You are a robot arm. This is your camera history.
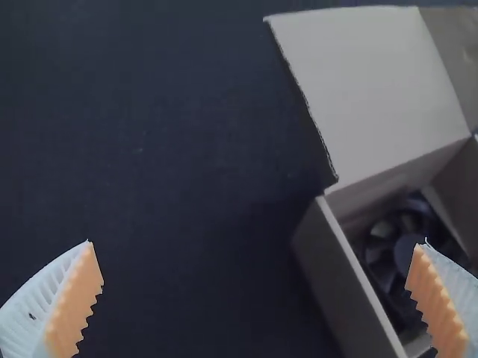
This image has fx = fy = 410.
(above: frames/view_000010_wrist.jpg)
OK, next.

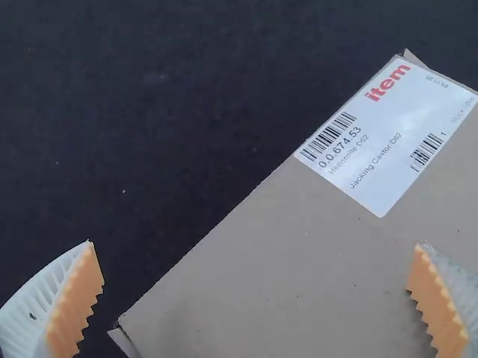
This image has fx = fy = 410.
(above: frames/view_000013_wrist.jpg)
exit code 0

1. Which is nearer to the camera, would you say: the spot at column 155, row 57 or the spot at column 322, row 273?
The spot at column 322, row 273, it seems.
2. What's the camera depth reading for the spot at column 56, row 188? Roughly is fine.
It's roughly 10 in from the lens.
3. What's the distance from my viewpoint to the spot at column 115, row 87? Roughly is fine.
Roughly 11 in from the viewpoint.
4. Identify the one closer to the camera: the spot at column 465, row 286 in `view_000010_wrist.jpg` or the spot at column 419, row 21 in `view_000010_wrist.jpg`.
The spot at column 465, row 286 in `view_000010_wrist.jpg`, it seems.
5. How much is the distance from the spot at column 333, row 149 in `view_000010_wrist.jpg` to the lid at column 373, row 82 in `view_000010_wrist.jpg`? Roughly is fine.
Approximately 3 in.
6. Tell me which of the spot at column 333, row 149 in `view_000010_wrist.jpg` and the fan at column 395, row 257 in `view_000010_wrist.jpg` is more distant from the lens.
It would be the fan at column 395, row 257 in `view_000010_wrist.jpg`.
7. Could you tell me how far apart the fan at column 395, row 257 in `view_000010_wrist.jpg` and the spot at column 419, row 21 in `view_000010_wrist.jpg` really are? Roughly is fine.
Roughly 8 in in a straight line.
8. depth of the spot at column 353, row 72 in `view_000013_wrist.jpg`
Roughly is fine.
Maybe 11 in.
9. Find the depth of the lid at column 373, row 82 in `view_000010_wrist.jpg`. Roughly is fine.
12 in.
